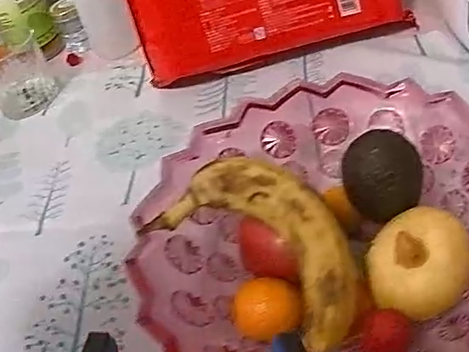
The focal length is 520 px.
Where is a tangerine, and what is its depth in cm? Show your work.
Location: (266, 306)
Opposite edges: (260, 341), (273, 279)
Apparent span = √((273 − 260)² + (341 − 279)²) = 63 px
Real span ≈ 3.7 cm
Distance = focal length × real span ÷ apparent span = 520 × 3.7 ÷ 63 = 30.5 cm
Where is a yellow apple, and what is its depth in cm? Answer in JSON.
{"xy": [420, 260], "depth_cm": 28.5}
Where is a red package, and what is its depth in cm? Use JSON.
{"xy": [259, 0], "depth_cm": 48.6}
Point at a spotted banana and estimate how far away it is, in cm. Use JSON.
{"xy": [293, 212], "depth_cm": 28.2}
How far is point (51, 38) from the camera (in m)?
0.658
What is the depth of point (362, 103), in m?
0.386
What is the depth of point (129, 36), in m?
0.619
